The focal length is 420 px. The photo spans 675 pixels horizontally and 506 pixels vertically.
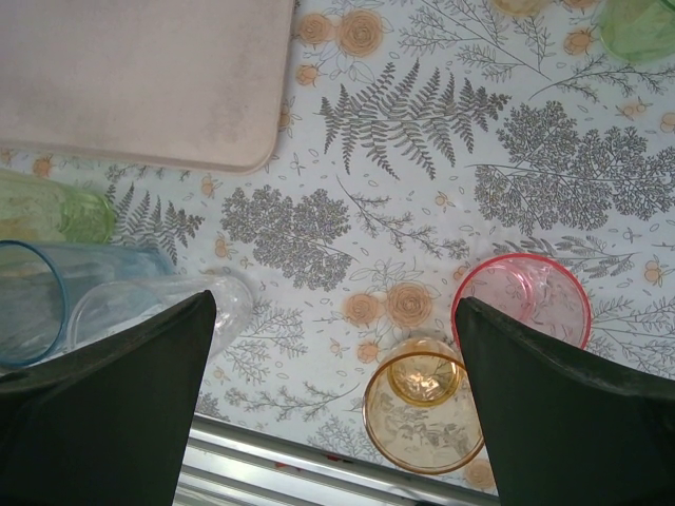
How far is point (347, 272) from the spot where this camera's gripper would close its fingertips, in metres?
0.219

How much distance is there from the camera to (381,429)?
0.974 feet

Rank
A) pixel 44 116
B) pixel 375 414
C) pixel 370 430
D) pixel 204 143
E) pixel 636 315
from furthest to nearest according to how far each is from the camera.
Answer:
1. pixel 44 116
2. pixel 204 143
3. pixel 636 315
4. pixel 375 414
5. pixel 370 430

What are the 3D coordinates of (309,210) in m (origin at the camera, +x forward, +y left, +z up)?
(0.371, 0.027, 0.037)

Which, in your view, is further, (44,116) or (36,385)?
(44,116)

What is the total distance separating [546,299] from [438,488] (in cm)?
19.3

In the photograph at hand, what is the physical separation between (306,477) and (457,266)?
243mm

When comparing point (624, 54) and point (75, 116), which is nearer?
point (624, 54)

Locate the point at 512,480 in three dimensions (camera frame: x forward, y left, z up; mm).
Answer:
(101, -43, -57)

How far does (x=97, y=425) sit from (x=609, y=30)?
0.389 meters

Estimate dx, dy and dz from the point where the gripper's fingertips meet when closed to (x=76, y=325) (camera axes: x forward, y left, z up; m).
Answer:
(0.116, 0.168, -0.029)

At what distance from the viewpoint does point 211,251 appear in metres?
0.390

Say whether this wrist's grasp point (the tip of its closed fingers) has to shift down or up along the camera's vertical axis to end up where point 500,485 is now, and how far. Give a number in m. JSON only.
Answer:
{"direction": "down", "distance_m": 0.043}

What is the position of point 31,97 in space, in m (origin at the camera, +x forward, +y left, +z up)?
(0.412, 0.309, 0.154)

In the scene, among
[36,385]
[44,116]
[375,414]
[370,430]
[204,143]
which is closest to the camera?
[36,385]

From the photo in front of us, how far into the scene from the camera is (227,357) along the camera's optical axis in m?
0.394

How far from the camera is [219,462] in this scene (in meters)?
0.403

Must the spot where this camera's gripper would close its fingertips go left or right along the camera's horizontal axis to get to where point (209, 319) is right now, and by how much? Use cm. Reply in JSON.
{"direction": "left", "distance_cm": 4.3}

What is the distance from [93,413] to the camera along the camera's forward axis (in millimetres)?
76

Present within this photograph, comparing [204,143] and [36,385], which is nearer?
[36,385]

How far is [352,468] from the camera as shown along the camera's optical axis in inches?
14.96

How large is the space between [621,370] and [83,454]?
10.3 centimetres

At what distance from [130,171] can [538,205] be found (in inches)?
14.71

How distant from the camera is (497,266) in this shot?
0.343 meters

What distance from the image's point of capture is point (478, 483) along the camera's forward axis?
0.358 meters

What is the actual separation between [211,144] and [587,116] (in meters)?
0.320

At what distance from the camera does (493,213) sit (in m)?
0.343
